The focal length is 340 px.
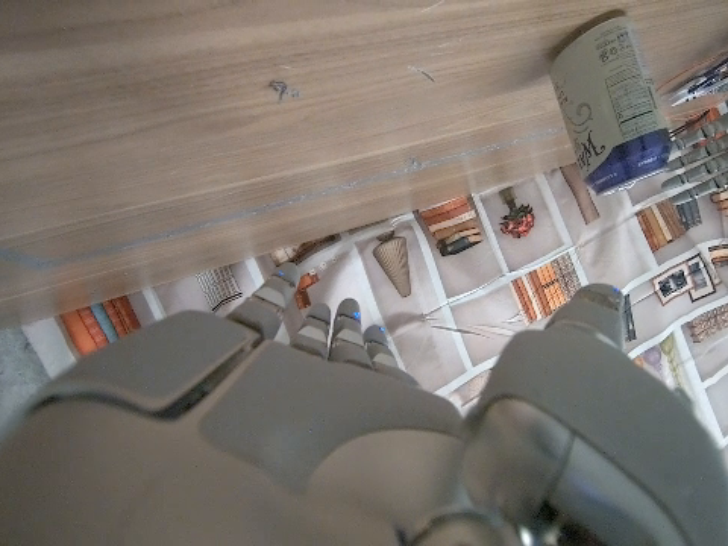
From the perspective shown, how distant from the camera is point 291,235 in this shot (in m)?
0.604

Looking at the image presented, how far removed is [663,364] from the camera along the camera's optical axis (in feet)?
2.566

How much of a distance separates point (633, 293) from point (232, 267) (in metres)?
0.938

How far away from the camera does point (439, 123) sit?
1.154ft

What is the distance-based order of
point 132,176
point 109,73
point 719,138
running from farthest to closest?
1. point 719,138
2. point 132,176
3. point 109,73

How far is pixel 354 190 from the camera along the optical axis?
1.551 feet

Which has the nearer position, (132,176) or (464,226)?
(132,176)

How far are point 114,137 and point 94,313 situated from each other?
1.758 ft

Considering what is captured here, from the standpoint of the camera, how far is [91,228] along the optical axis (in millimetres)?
336

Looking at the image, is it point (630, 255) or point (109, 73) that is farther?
point (630, 255)

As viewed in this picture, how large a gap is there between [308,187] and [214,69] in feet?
0.701

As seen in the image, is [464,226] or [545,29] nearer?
[545,29]

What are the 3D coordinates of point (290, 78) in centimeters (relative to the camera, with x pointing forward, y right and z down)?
(22.0, -4.5, -11.3)

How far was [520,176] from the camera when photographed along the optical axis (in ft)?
2.502

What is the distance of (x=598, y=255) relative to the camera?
792mm

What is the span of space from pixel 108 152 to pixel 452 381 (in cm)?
65.7

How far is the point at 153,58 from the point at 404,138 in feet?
0.775

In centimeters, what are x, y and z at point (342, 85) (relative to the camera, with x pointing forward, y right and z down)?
(24.2, -1.4, -12.1)

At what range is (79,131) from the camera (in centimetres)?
21.2

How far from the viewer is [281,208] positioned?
447 millimetres

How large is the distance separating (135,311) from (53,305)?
0.113 metres

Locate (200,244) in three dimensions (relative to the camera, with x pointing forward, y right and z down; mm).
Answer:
(491, -224, -35)

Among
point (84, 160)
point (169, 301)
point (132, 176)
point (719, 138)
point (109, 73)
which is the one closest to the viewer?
point (109, 73)
